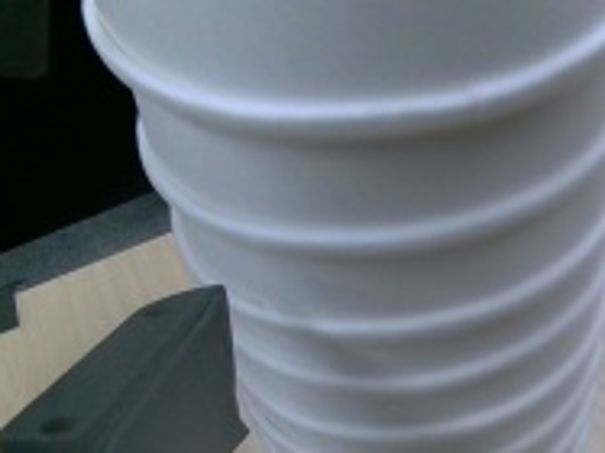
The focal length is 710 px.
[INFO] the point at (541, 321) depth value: 117 millimeters
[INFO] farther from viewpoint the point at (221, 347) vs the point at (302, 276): the point at (302, 276)
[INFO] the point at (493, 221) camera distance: 100 millimeters
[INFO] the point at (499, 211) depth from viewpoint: 100 millimeters
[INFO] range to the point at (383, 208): 100 millimeters
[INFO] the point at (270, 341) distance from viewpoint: 116 millimeters
